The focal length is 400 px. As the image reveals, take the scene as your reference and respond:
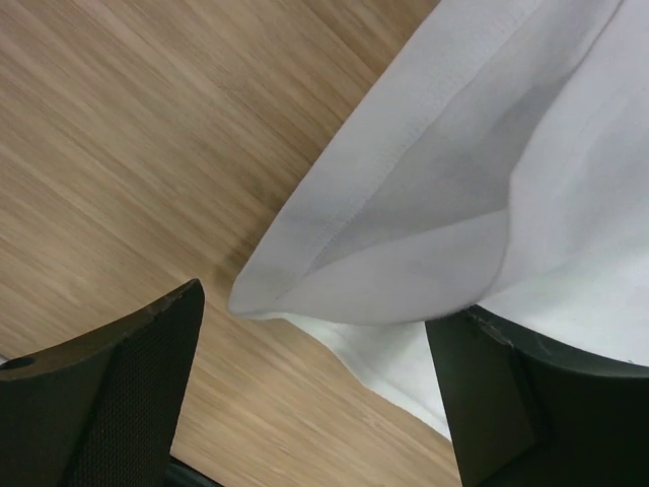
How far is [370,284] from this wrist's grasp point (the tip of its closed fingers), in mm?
21

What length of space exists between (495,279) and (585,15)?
8.4 centimetres

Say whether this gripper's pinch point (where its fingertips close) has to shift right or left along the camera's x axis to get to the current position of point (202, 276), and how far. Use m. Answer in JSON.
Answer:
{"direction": "left", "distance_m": 0.046}

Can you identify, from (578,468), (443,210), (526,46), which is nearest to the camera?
(578,468)

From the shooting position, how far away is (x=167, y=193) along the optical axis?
0.473 feet

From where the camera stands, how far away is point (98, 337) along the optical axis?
9.5 centimetres

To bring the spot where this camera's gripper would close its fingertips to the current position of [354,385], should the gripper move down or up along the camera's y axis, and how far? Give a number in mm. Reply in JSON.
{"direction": "down", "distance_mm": 44}

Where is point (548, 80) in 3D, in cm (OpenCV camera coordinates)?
(6.6, -4.9, 11.7)

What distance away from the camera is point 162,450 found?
0.11 m

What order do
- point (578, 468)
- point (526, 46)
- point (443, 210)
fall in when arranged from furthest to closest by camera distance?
point (443, 210) > point (526, 46) > point (578, 468)

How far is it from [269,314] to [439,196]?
8.1cm

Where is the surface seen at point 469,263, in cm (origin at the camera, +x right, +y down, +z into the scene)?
(5.1, 0.6, 14.2)

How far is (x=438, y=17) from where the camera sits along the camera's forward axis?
0.11 m

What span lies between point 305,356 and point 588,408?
0.406 ft

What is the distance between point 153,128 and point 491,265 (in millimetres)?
127

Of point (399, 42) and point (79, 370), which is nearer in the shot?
point (79, 370)

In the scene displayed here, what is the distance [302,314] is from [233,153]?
6.7 cm

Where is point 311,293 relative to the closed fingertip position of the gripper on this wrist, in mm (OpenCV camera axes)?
(-2, 0, 5)

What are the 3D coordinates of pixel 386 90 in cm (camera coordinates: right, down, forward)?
(1.9, -4.8, 12.2)

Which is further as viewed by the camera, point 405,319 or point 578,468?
point 405,319

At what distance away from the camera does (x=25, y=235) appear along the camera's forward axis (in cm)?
15.8

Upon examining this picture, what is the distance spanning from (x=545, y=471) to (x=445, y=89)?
101mm

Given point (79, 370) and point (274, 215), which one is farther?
point (274, 215)

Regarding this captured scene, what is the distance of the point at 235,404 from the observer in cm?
18.9

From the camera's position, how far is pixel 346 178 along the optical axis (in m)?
0.13

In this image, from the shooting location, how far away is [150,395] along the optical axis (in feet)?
0.34

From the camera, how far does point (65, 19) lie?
0.399ft
